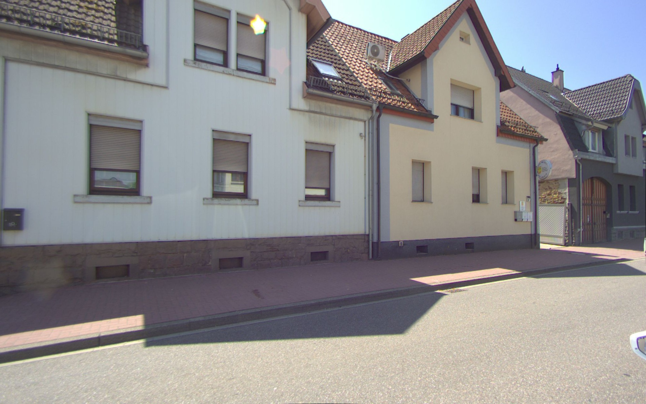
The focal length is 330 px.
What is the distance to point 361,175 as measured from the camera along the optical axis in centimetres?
992

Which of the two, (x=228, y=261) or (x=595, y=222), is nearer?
(x=228, y=261)

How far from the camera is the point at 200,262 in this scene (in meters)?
7.60

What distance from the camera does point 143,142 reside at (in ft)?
22.9

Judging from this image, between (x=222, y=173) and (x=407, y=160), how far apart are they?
231 inches

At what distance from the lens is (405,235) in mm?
10635

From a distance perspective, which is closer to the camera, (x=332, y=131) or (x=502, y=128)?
(x=332, y=131)

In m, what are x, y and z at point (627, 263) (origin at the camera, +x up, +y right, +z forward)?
(-1.73, 9.30, 10.19)

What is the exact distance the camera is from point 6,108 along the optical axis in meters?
5.94

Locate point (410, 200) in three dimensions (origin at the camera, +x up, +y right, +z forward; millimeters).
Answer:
(111, 2783, 10796)

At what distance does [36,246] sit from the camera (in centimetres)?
608

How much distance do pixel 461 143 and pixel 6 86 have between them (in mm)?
12449

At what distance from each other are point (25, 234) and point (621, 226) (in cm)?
2716

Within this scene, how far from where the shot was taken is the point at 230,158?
8.15 m

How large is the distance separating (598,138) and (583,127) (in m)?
1.89

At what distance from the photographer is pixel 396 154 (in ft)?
34.5

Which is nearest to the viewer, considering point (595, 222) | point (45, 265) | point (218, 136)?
point (45, 265)

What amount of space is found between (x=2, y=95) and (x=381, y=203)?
28.8 ft

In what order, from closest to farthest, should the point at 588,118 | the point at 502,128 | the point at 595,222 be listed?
the point at 502,128
the point at 588,118
the point at 595,222

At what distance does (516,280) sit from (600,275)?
7.85 feet

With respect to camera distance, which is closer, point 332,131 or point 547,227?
point 332,131

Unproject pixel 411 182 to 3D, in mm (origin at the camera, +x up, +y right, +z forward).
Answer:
(725, 2964, 11352)

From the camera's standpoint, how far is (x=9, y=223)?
19.2 ft
